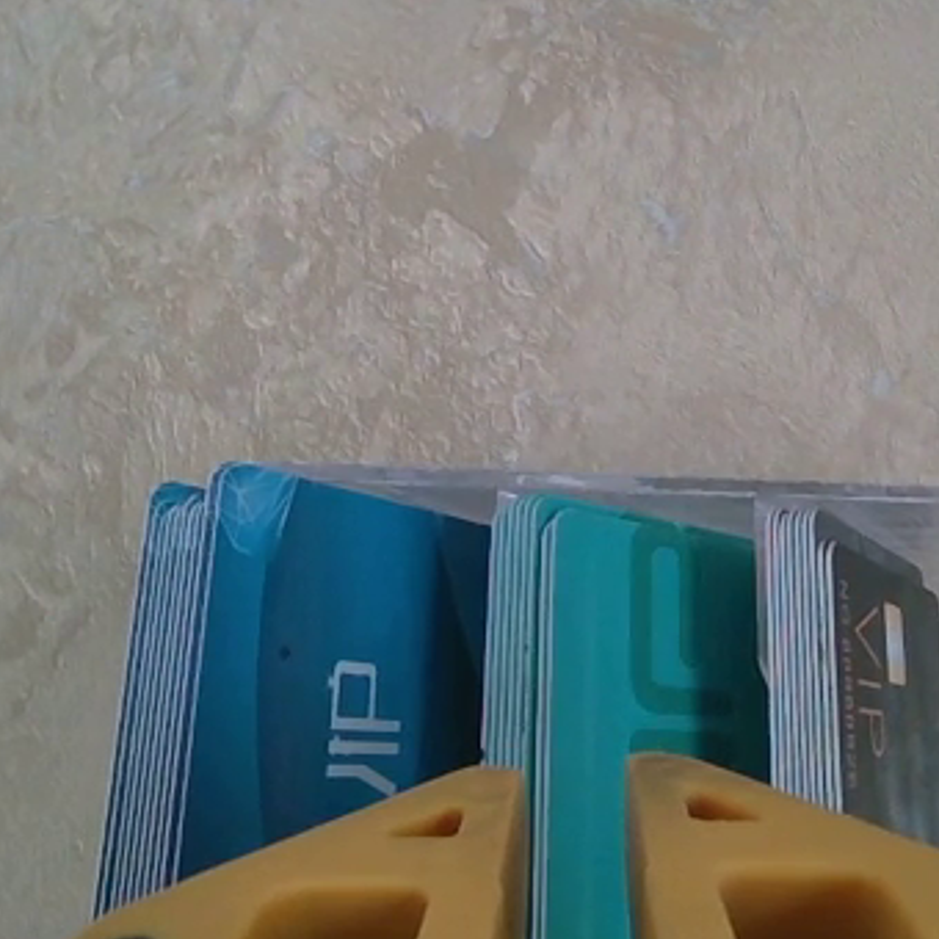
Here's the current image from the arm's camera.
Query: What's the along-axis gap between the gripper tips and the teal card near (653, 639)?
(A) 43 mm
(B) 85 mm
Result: A
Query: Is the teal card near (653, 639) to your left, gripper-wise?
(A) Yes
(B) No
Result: B
